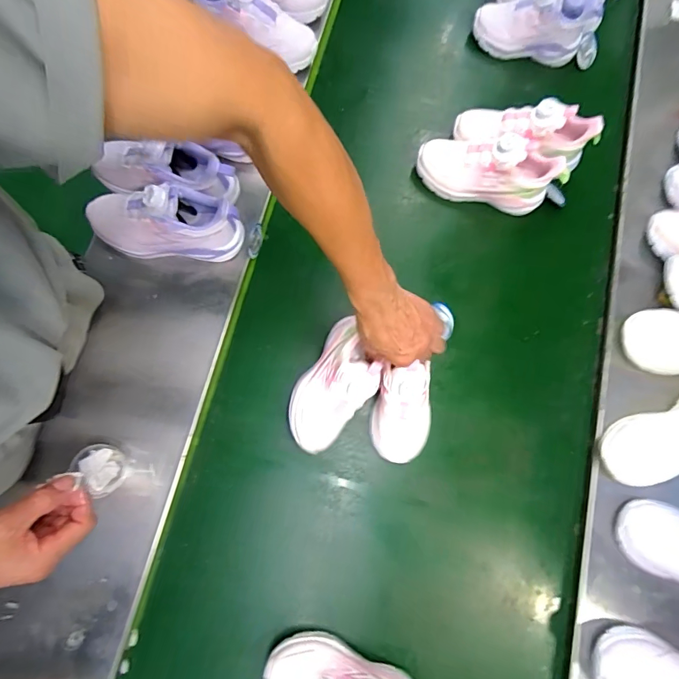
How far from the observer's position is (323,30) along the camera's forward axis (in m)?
0.728

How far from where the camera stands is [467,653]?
56.7 centimetres

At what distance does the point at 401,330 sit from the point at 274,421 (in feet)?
0.846

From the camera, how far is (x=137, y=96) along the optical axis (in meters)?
0.236

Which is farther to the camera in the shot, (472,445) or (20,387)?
(472,445)

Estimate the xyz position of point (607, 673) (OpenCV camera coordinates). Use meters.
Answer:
(0.328, 0.408, 0.503)

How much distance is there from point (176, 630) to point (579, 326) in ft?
2.424

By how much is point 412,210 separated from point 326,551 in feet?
1.814

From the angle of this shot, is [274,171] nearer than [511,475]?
Yes

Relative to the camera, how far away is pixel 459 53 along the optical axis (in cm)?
78.3

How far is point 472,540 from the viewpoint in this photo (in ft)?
1.953

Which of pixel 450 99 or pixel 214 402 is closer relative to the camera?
pixel 214 402

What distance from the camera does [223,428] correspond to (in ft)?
2.004

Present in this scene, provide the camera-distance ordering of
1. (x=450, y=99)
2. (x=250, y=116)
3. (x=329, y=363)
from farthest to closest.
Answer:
(x=450, y=99) > (x=329, y=363) > (x=250, y=116)

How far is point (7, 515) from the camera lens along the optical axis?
353 mm

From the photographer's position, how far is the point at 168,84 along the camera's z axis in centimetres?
24.2

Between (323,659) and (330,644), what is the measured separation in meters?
0.023

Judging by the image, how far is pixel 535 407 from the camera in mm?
618

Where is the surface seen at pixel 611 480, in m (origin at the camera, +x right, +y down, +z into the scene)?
(0.379, 0.196, 0.572)

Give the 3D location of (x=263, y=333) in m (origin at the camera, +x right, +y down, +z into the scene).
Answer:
(-0.118, -0.010, 0.643)

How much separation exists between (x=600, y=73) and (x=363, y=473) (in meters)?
0.834

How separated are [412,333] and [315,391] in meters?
0.163

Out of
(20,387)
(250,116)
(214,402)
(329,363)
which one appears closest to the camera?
(250,116)
